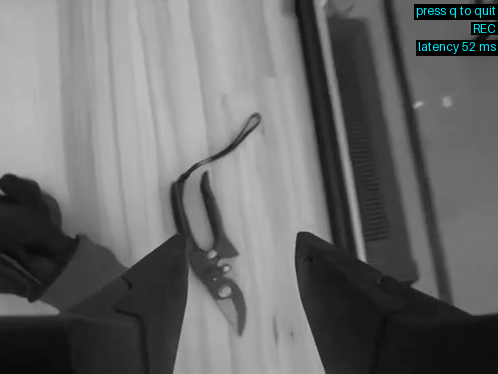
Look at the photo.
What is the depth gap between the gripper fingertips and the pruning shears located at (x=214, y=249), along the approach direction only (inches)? approximately 8.0in
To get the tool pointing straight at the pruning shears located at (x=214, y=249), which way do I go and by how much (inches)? 0.4in left; 4.8in down
